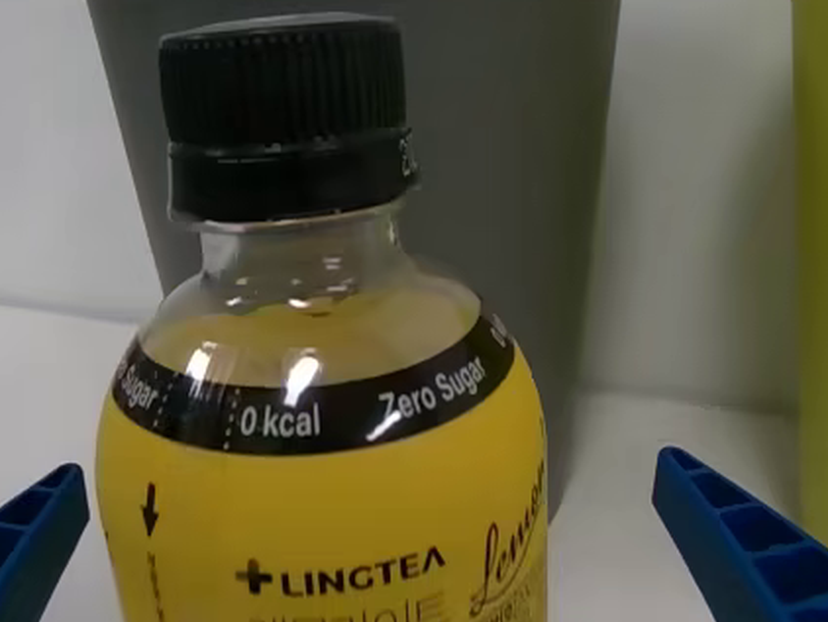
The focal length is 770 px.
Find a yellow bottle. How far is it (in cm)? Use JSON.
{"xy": [324, 509], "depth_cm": 8.1}
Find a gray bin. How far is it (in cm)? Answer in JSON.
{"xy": [511, 59], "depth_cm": 21.8}
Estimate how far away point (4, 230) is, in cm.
59.1
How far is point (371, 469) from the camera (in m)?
0.083
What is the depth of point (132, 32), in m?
0.232
